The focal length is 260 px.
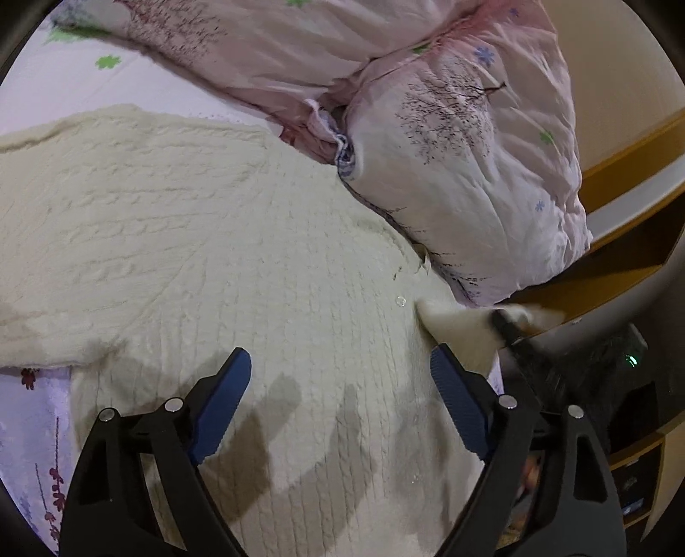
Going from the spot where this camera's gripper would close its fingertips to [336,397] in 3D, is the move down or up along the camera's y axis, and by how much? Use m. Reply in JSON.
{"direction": "down", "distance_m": 0.037}

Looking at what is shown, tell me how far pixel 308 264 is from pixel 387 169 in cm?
15.5

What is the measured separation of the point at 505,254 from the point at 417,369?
0.805 feet

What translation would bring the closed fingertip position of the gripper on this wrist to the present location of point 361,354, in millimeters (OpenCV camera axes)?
(14, 19, 53)

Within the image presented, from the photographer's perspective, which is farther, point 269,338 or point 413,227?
point 413,227

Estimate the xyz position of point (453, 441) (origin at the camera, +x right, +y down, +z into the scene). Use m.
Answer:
(0.129, 0.186, 0.241)

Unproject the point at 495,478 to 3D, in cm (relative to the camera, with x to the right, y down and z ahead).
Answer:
(3.7, 4.7, 4.1)

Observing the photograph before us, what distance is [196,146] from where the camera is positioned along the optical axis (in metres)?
0.137

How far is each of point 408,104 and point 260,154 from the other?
0.158 m

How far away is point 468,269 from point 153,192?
0.420 meters

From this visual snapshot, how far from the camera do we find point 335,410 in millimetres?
143

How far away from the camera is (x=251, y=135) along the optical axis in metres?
0.186

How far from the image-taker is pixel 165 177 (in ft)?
0.370

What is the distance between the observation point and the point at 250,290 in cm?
13.6

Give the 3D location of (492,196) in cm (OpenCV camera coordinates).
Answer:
(19.0, -10.3, 28.1)

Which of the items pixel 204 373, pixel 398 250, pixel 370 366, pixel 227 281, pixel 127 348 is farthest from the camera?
pixel 398 250

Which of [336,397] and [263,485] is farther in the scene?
[336,397]

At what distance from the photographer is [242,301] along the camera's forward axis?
0.422ft

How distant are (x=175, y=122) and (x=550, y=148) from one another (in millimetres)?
402

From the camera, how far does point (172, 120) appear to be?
0.411 ft

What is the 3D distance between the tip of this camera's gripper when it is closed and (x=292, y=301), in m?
0.043

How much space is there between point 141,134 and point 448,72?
27.6 centimetres

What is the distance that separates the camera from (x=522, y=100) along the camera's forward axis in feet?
0.655

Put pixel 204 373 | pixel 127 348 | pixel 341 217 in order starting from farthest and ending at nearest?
pixel 341 217, pixel 204 373, pixel 127 348

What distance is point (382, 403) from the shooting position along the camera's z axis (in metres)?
0.177

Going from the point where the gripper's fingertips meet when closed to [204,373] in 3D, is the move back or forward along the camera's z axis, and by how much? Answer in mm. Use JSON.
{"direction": "back", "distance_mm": 34}

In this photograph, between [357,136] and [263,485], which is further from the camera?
[357,136]
